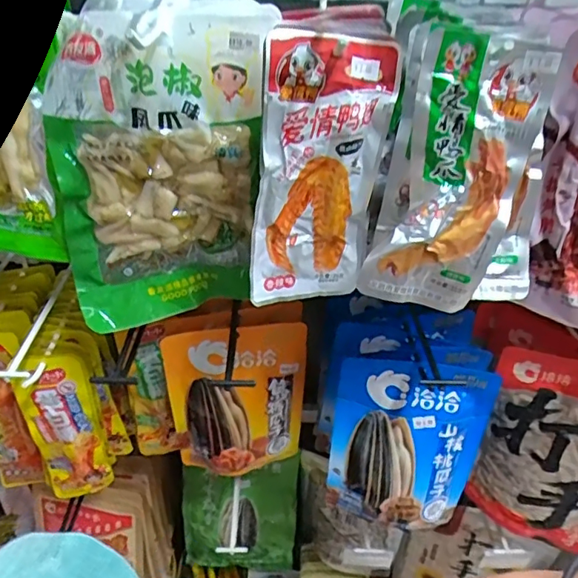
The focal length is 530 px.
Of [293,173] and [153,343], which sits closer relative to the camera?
[293,173]

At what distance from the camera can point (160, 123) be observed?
0.42 m

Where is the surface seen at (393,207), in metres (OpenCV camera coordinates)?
(0.086, -0.067, 0.439)

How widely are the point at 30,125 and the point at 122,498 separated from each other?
52.2 cm

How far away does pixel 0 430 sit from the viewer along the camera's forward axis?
625mm

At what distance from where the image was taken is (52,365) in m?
0.55

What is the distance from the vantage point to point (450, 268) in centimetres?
38.4

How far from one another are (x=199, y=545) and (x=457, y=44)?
0.84m

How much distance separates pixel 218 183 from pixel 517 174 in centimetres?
23.1

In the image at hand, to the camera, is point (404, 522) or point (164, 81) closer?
point (164, 81)

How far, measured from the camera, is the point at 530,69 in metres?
0.35

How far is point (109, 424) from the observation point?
2.181 feet

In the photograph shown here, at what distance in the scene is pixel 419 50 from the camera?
37.4 centimetres

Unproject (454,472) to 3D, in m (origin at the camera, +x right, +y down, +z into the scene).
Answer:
(0.177, 0.196, 0.571)

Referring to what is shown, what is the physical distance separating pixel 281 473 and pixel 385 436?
33.9cm

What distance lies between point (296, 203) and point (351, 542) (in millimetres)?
683

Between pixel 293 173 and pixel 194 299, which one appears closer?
pixel 293 173

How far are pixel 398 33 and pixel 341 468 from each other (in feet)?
1.44

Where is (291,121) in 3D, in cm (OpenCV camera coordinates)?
(0.2, -11.3, 35.9)

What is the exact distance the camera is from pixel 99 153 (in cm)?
43.7

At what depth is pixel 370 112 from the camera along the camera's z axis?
14.54 inches

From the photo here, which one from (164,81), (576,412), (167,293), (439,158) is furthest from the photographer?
(576,412)

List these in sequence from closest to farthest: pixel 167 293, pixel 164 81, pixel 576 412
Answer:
pixel 164 81 → pixel 167 293 → pixel 576 412
